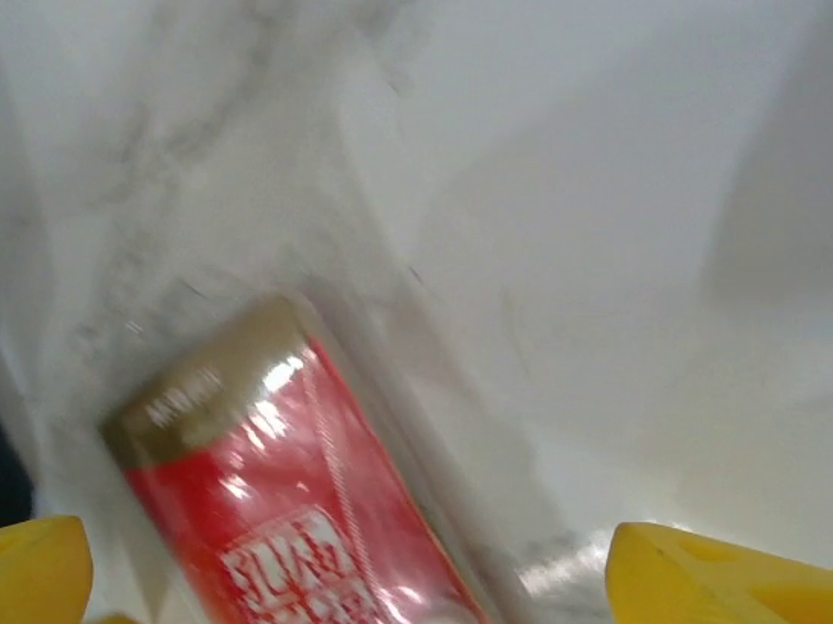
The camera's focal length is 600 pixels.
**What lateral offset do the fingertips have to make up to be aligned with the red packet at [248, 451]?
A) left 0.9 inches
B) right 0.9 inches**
A

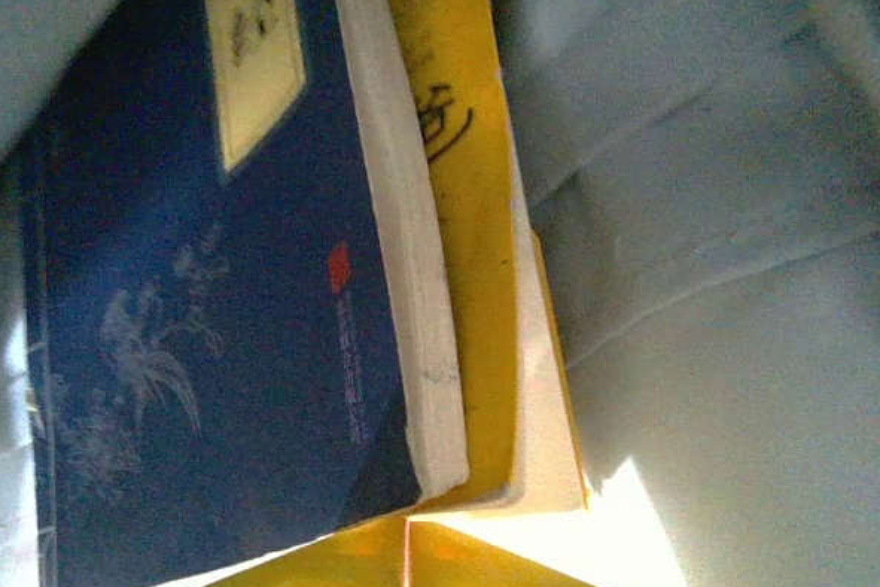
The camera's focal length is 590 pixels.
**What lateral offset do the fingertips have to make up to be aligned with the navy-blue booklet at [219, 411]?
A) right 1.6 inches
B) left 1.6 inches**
B

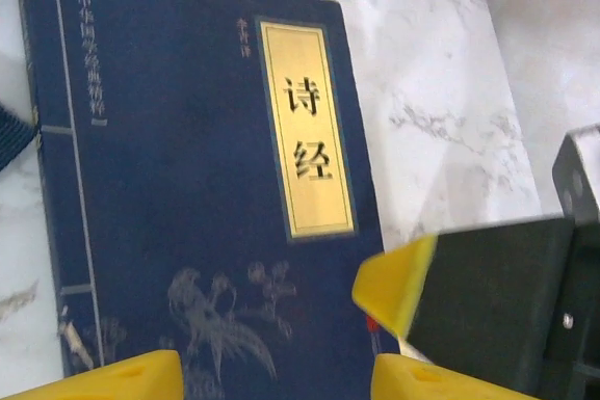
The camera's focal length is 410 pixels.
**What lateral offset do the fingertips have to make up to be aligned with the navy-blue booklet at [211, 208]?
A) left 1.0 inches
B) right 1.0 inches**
A

